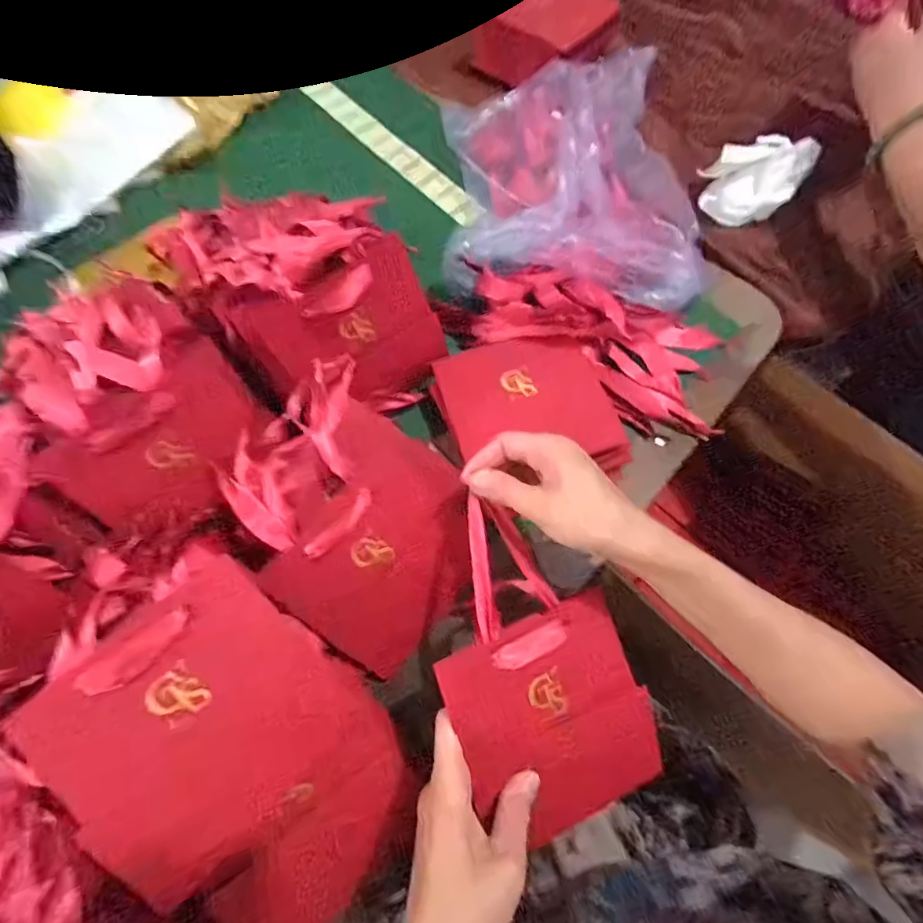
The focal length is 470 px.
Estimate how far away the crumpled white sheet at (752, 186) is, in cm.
54.4
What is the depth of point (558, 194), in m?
0.482
